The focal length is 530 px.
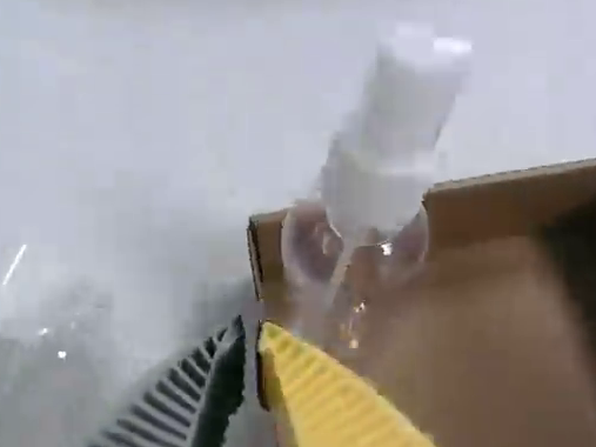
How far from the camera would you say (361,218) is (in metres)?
0.124

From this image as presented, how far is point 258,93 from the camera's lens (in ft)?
0.862

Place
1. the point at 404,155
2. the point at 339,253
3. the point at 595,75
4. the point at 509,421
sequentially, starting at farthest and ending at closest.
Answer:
the point at 595,75 → the point at 509,421 → the point at 339,253 → the point at 404,155

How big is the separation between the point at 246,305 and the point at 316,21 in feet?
0.524

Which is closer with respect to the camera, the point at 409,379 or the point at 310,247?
the point at 310,247

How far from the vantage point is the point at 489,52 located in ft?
0.918

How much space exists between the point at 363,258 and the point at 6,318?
153mm

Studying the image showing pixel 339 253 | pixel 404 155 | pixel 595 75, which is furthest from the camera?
pixel 595 75

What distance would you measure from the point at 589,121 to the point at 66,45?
0.862 feet

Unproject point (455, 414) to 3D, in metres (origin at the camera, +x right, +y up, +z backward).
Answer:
(0.060, -0.073, -0.204)

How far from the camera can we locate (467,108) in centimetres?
26.3

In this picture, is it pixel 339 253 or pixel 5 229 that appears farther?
pixel 5 229

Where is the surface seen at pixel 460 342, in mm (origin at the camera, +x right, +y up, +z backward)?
(65, -48, -214)

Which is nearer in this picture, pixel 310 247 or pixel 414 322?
pixel 310 247

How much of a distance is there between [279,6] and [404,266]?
194mm

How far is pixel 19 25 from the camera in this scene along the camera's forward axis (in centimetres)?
27.3

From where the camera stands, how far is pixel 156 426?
9.0 cm

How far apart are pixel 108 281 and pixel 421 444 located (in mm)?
163

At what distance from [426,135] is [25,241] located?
0.184m

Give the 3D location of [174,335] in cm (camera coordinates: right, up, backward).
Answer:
(-4.9, -4.5, -21.1)

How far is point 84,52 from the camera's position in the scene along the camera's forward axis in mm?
268

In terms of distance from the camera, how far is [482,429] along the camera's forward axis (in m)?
0.200

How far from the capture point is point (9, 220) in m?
0.227
